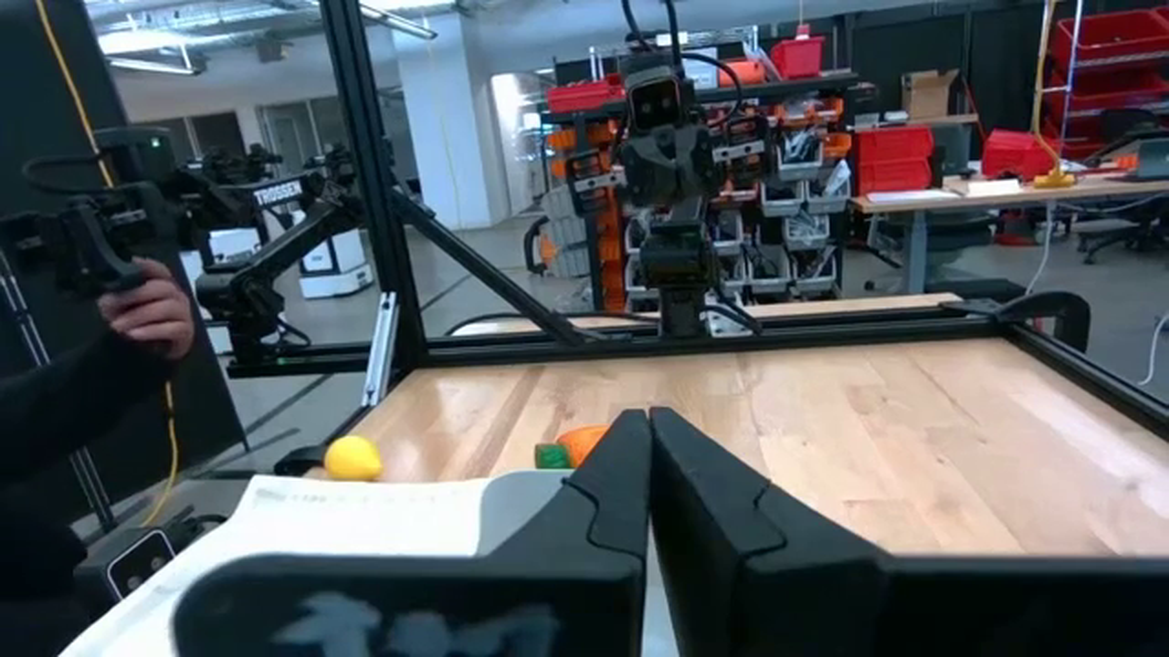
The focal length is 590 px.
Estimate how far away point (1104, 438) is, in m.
0.46
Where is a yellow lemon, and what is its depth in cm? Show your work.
Location: (351, 457)
Edges: (324, 458), (379, 458)
Apparent size = 379 - 324 = 55 px
Physical size: about 4.7 cm
Depth = focal length * physical size / apparent size = 590 * 4.7 / 55 = 50.4 cm
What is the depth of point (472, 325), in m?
0.90
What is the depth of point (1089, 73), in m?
3.33
